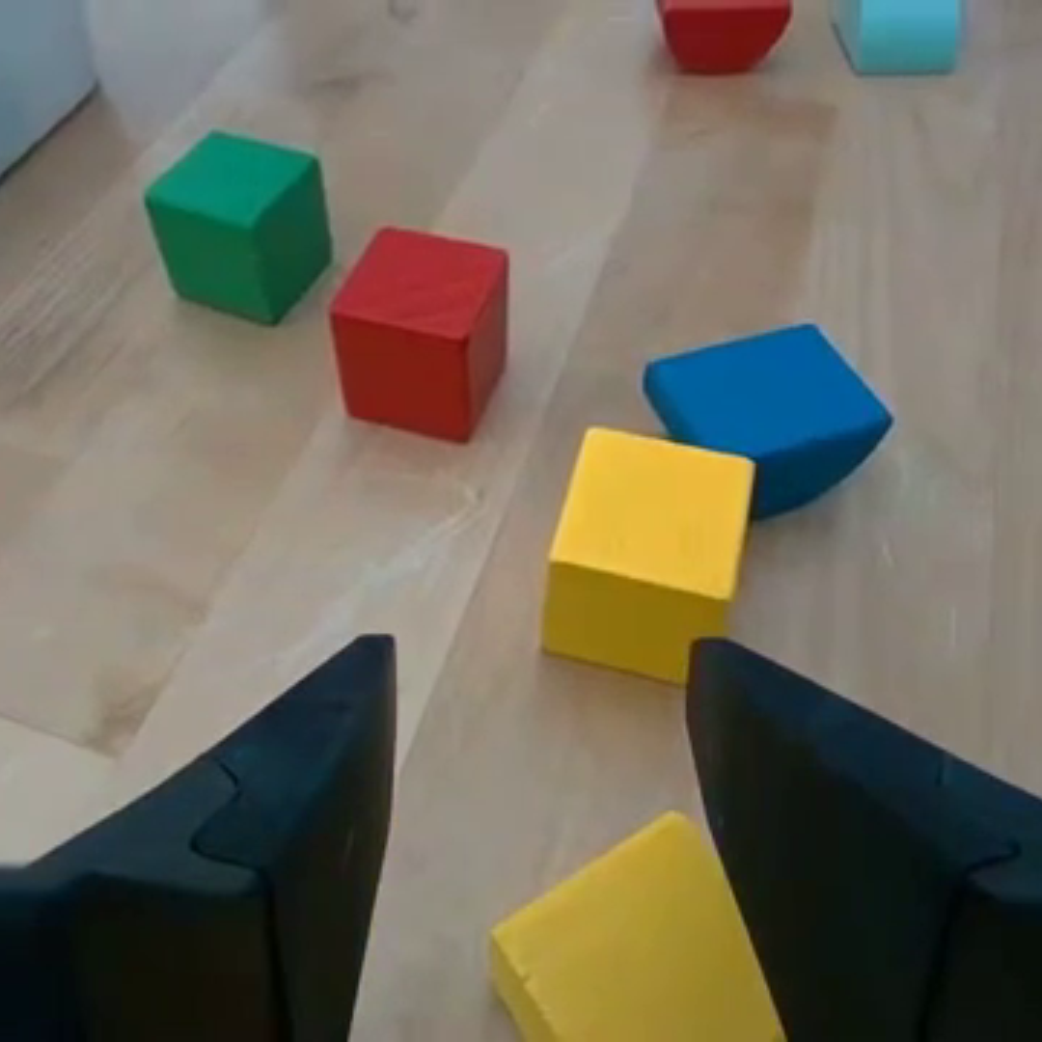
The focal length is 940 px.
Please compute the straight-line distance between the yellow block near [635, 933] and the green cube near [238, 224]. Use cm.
16.4 cm
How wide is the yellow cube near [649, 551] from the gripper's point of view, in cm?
3.0 cm
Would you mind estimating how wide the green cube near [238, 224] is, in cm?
4.0 cm
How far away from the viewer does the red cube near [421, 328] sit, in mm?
182 mm
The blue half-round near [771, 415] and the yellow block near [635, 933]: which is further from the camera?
the blue half-round
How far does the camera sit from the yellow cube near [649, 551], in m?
0.150 m
